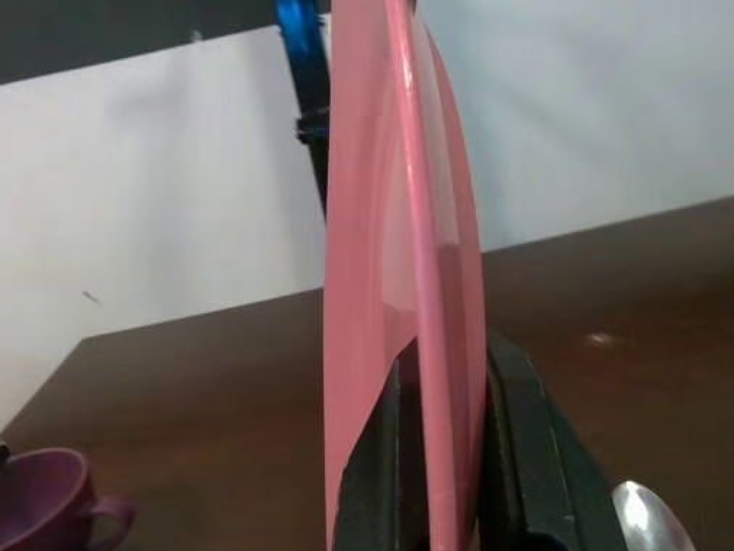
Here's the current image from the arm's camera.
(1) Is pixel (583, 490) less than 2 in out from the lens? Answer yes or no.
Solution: no
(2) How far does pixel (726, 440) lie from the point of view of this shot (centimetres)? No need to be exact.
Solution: 34 cm
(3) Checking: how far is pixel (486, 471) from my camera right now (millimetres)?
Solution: 75 mm
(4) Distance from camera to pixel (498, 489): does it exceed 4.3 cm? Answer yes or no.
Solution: yes
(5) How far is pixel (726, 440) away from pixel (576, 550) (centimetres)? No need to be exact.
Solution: 34 cm
